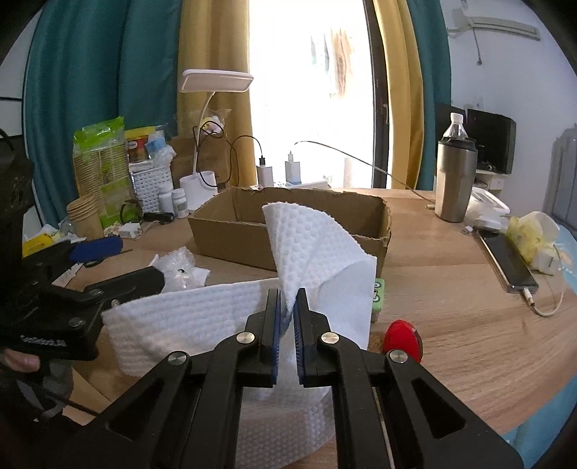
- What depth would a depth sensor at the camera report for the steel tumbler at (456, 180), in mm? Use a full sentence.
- Judging by eye, the steel tumbler at (456, 180) is 317 mm from the camera.
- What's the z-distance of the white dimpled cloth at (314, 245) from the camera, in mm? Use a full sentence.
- The estimated depth of the white dimpled cloth at (314, 245) from the camera is 118 mm.
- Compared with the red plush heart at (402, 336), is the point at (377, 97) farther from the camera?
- yes
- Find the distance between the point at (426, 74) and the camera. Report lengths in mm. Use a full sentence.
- The camera is separated from the point at (426, 74) by 728 mm.
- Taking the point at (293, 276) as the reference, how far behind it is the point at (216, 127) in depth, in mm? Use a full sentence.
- With the point at (293, 276) set to zero depth, the point at (216, 127) sits at 420 mm.
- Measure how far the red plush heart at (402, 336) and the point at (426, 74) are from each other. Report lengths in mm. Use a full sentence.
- Measured point to point, the red plush heart at (402, 336) and the point at (426, 74) are 1240 mm apart.
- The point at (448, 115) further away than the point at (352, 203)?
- yes
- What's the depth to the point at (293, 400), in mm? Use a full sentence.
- The estimated depth of the point at (293, 400) from the camera is 91 mm.
